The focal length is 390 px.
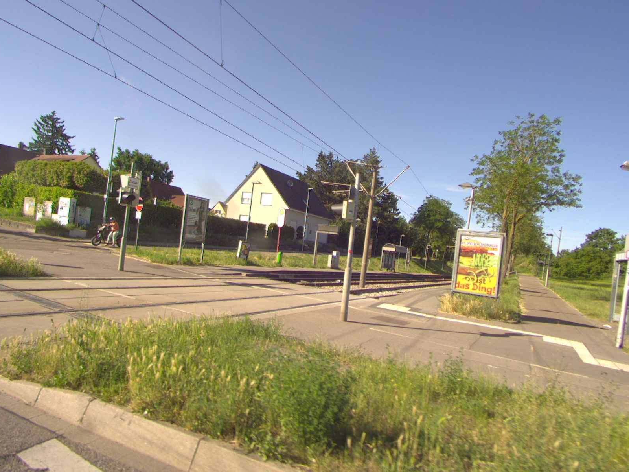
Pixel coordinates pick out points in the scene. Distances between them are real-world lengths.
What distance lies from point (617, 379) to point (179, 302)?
28.1 ft

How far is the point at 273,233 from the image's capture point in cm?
4236

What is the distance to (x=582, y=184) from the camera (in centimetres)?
2576

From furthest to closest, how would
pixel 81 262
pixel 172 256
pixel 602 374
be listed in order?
pixel 172 256 > pixel 81 262 > pixel 602 374

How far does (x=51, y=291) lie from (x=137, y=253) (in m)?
9.71

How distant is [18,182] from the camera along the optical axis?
27.3 meters

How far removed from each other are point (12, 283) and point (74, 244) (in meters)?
13.6

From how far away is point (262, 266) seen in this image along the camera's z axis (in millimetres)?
22461

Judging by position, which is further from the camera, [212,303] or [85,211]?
[85,211]

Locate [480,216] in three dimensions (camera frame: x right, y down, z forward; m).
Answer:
(15.76, -1.72, 37.38)

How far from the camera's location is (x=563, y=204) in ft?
86.7

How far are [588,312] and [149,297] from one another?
1821 cm

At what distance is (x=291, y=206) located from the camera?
47.7 meters

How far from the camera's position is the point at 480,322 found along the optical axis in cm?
1148

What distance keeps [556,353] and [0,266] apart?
12793 mm

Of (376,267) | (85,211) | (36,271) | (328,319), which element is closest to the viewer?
(328,319)

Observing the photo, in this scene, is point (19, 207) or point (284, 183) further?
point (284, 183)

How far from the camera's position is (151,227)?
27.2m

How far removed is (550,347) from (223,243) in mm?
27868

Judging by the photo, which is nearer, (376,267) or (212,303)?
(212,303)

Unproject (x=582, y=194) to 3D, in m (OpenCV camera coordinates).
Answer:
(16.83, -2.47, 24.98)

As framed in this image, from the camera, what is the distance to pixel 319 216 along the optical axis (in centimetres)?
5355

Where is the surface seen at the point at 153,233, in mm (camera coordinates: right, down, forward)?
(-11515, -194, 27504)
